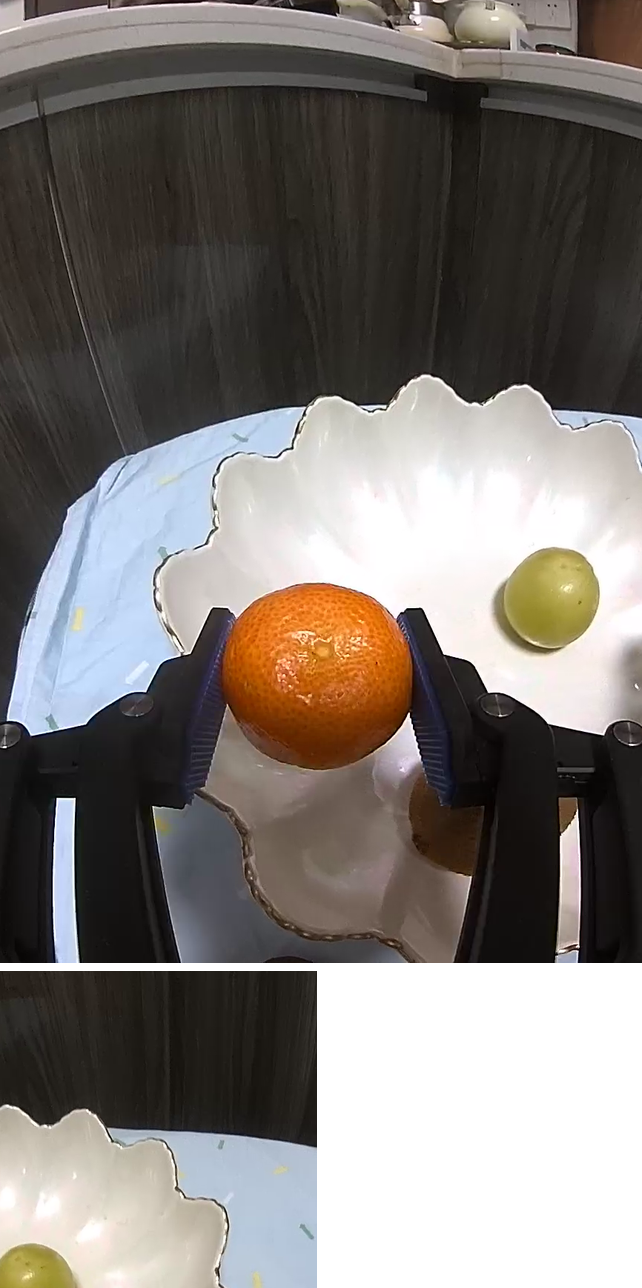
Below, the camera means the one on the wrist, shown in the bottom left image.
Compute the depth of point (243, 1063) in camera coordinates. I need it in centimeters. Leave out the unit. 47.8
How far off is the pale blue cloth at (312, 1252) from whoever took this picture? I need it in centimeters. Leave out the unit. 24.1
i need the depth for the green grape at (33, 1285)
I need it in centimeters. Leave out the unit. 16.9
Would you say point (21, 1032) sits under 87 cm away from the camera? yes
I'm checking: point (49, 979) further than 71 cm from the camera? no
